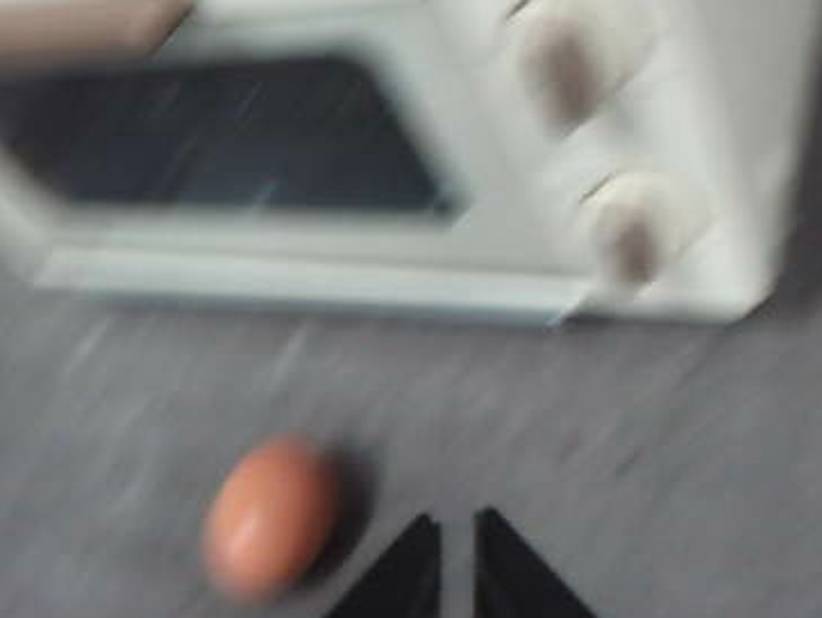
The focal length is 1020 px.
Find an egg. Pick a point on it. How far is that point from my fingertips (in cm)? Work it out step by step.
Where the fingertips would meet: at (459, 542), depth ≈ 12.3 cm
Egg: at (269, 519), depth ≈ 36.1 cm
Ahead = object depth - fingertip depth = 36.1 - 12.3 = 23.8 cm
Right of the fingertips ≈ -6.5 cm
Down from the fingertips ≈ 4.9 cm
Total distance = √(ahead² + right² + down²) = √(23.8² + (-6.5)² + 4.9²) = 25.2 cm
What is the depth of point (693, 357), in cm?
38.6
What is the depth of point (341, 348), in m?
0.454
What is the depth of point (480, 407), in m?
0.407
